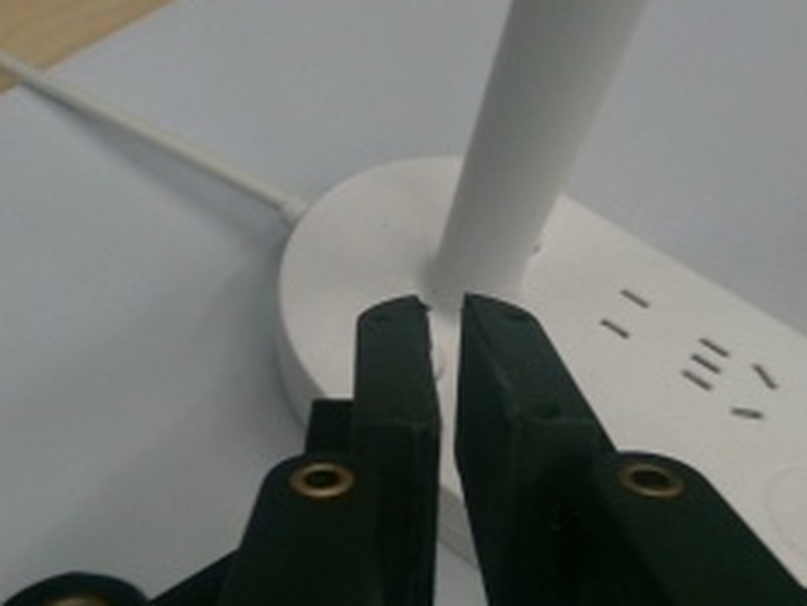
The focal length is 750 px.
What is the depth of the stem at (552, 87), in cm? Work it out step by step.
Physical size ≈ 2.0 cm
Endpoints: (497, 62), (598, 108)
Size in pixels = √((598 − 497)² + (108 − 62)²) = 111 px
Distance from the camera = focal length × physical size ÷ size in pixels = 750 × 2.0 ÷ 111 = 13.5 cm
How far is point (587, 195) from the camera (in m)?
0.266
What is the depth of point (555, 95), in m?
0.134
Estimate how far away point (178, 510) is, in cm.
19.1
